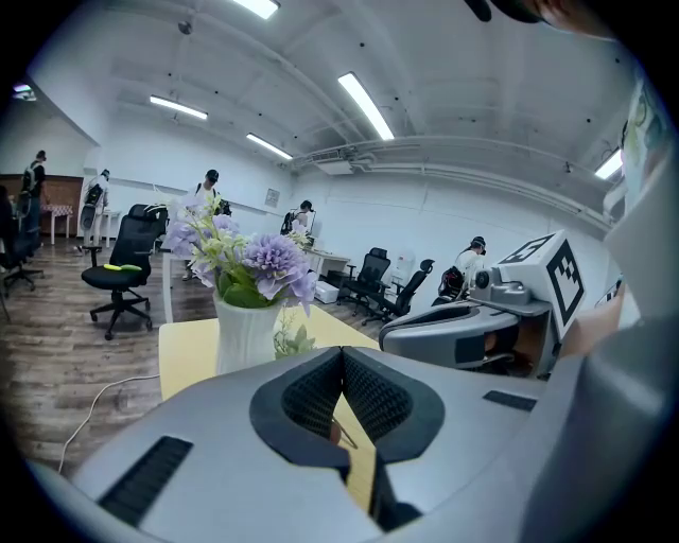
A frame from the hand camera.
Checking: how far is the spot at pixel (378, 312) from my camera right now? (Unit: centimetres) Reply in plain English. The estimated depth of the spot at pixel (378, 312) from the camera is 297 cm.
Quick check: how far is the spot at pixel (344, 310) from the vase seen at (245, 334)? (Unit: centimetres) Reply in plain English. The Euclidean distance from the spot at pixel (344, 310) to the vase seen at (245, 334) measures 278 cm.
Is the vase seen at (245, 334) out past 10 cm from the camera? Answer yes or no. yes
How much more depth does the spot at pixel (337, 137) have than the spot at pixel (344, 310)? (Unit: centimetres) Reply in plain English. Compared with the spot at pixel (344, 310), the spot at pixel (337, 137) is farther from the lens by 65 cm.
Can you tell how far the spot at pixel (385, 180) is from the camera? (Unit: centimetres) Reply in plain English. In camera coordinates, the spot at pixel (385, 180) has a depth of 379 cm.
